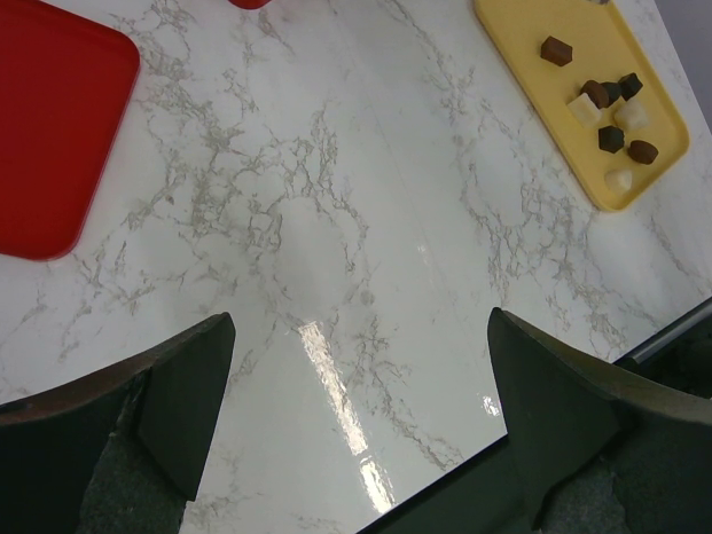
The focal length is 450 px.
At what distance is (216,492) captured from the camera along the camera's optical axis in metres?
0.322

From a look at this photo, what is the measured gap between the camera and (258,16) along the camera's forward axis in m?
0.401

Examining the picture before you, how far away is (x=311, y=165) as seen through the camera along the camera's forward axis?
0.394 meters

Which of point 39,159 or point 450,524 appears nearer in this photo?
point 39,159

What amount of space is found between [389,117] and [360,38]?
0.277 feet

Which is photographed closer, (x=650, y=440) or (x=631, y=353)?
(x=650, y=440)

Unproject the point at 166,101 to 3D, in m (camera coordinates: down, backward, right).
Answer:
(-0.132, -0.359, -0.151)

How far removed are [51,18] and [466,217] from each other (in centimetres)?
37.9

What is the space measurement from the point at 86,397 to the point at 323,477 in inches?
12.03

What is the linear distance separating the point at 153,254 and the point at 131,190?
51 mm

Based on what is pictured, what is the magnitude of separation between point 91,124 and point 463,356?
1.184 feet

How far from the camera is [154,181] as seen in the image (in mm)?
344

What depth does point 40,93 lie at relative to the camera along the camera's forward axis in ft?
1.062

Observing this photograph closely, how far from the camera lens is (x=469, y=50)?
48.6cm

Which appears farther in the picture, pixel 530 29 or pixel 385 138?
pixel 530 29

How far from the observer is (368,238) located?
401 millimetres

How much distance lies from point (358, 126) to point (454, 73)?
0.138m

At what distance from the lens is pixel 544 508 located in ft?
0.338

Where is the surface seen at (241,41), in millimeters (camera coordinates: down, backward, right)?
(-197, -391, -100)

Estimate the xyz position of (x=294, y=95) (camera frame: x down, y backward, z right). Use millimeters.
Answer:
(-153, -400, -55)

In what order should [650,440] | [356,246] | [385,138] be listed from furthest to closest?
[385,138]
[356,246]
[650,440]

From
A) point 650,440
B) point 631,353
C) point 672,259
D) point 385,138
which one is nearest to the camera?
point 650,440

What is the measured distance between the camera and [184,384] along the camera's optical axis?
0.109 m
